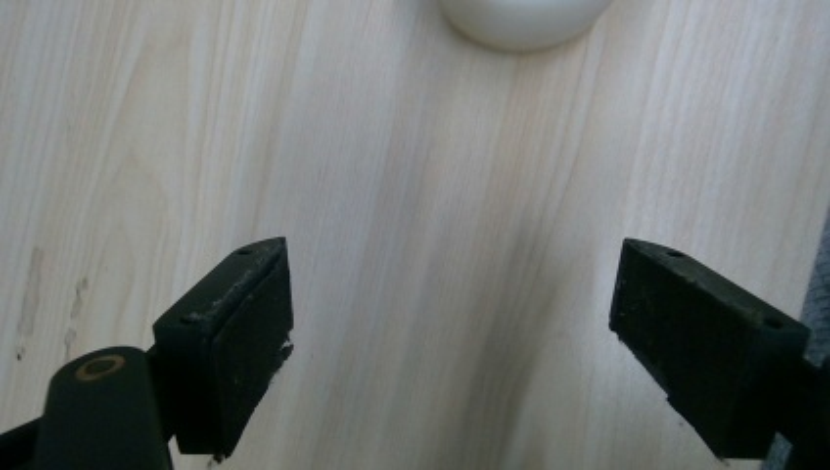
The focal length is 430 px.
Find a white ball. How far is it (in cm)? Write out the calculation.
Position in the image: (517, 24)
Endpoints: (455, 25), (590, 25)
Size in the image = 590 - 455 = 135 px
Real size ≈ 4.2 cm
Depth = focal length * real size / size in the image = 430 * 4.2 / 135 = 13.4 cm
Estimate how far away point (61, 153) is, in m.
0.183
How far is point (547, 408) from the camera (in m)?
0.149
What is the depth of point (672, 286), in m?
0.078
